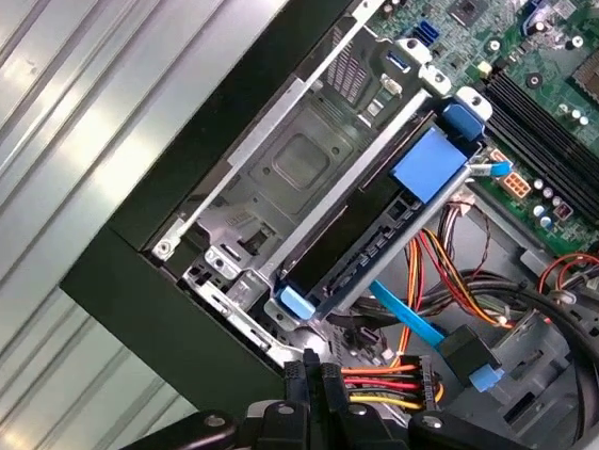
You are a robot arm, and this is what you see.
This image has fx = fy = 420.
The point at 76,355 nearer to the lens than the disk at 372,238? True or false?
False
